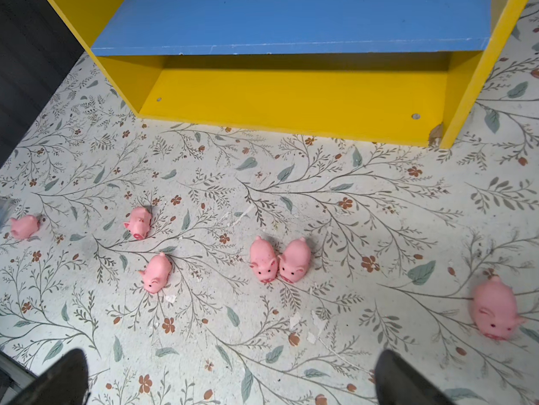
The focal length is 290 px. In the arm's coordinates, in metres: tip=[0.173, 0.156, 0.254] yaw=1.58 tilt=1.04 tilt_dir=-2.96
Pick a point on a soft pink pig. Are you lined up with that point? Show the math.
Soft pink pig: at (494, 312)
Spot straight below the gripper: (299, 379)
Gap right in the image ≈ 0.177 m
Gap up in the image ≈ 0.043 m
Image right, in the arm's axes = (cos(yaw), sin(yaw)) = (cos(1.58), sin(1.58)) = (-0.009, 1.000)
Image up, in the arm's axes = (-sin(yaw), cos(yaw)) = (-1.000, -0.009)
Move = gap right * image right + gap up * image up = 0.177 * (-0.009, 1.000) + 0.043 * (-1.000, -0.009) = (-0.045, 0.177) m
Goal = tip + move = (0.173, 0.156) + (-0.045, 0.177) = (0.128, 0.333) m
Distance to move = sqrt((-0.045)^2 + 0.177^2) = 0.183 m
Lined up (within 0.02 m)? 0.183 >= 0.02, so no
